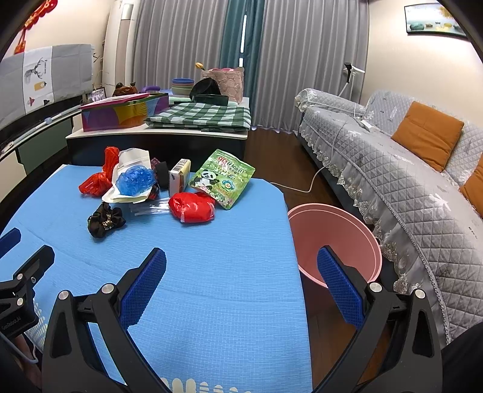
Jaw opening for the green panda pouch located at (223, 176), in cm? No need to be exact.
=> Around 10 cm
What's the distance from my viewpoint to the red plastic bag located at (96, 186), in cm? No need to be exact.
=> Around 31 cm
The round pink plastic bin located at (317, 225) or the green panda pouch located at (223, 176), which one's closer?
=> The green panda pouch
